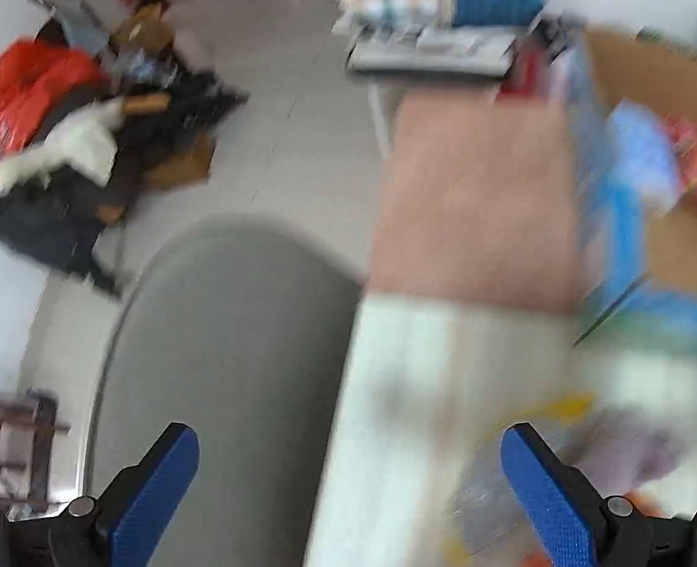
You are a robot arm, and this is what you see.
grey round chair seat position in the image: <215, 391>
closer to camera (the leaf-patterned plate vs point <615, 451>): Can't see any leaf-patterned plate.
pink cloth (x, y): <469, 193>
